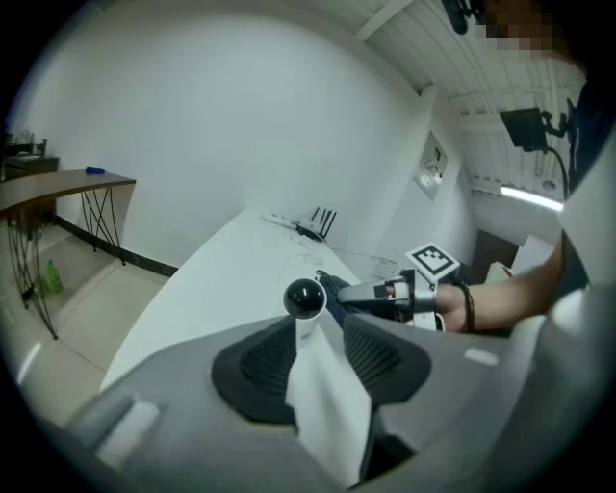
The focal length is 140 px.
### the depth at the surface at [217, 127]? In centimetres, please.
68.1 centimetres

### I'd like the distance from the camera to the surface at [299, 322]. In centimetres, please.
18.9 centimetres

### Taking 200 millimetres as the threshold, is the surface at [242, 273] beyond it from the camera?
Yes

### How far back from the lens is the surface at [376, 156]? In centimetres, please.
109.3 centimetres

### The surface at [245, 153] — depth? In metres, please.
0.821 metres

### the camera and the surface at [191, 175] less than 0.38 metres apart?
No

